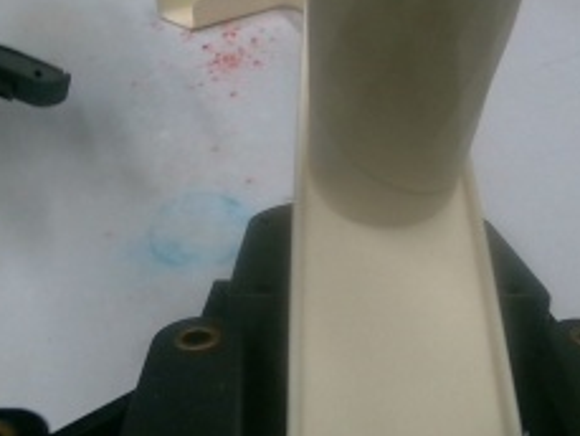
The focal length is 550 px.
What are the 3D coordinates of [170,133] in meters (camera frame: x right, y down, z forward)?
(-0.063, -0.045, 0.299)

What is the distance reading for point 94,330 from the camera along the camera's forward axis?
225mm

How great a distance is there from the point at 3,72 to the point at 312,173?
0.576 ft

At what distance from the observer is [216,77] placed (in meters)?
0.329

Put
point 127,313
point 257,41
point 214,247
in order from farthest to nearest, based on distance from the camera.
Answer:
point 257,41 → point 214,247 → point 127,313

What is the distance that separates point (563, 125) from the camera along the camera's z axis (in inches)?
11.91

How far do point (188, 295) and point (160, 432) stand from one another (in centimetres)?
18.0

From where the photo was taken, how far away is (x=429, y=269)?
8.2 cm

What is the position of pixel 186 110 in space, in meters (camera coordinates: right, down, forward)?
(-0.057, -0.059, 0.310)

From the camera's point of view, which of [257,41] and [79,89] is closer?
[79,89]

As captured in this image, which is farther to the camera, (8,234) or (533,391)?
(8,234)

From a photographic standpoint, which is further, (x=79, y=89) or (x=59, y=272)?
(x=79, y=89)

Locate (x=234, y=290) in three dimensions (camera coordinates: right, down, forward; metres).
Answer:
(-0.008, 0.011, 0.085)

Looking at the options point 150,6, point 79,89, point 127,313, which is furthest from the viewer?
point 150,6

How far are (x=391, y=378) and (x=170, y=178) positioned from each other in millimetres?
223

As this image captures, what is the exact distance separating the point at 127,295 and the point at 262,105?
0.441 feet

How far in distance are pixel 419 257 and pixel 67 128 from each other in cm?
26.4

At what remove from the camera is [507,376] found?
6.9 cm

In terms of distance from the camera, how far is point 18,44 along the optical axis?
351 mm

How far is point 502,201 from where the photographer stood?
26.6cm

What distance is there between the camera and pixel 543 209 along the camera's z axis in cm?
26.3

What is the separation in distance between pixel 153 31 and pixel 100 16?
4.2cm

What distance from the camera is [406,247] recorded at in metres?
0.085
